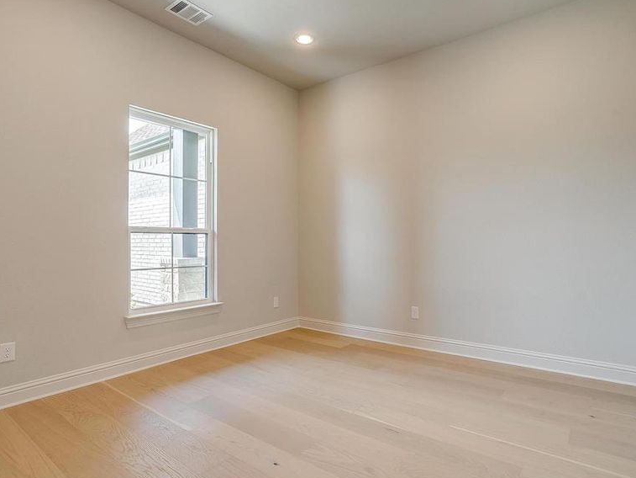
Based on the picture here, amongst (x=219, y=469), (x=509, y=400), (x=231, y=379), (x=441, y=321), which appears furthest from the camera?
(x=441, y=321)

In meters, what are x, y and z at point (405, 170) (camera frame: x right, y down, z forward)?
(0.85, -0.66, 3.60)

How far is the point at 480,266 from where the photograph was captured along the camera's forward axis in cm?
314

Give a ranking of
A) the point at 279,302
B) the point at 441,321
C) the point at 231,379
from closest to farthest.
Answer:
the point at 231,379 → the point at 441,321 → the point at 279,302

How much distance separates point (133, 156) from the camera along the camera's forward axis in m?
3.06

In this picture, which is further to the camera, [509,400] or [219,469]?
[509,400]

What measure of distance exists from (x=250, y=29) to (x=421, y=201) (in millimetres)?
2105

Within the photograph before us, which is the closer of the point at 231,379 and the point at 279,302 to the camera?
the point at 231,379

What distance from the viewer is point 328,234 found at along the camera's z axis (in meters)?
4.21

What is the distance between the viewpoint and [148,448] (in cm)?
184

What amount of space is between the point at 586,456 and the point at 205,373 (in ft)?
7.99

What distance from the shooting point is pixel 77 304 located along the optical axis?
8.81 feet

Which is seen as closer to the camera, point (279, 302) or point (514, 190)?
point (514, 190)

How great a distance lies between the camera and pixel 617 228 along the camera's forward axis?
252cm

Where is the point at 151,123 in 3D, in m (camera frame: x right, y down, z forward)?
(-1.38, -0.96, 3.22)

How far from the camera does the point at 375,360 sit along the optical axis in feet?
10.3

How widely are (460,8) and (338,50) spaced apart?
113cm

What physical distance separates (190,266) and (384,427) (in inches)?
88.1

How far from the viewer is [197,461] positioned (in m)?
1.72

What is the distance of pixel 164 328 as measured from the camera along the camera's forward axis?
319 centimetres

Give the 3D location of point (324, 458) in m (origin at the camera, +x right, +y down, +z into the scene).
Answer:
(0.03, 1.01, 1.71)

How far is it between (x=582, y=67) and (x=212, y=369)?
11.8ft

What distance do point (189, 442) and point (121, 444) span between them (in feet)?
1.07
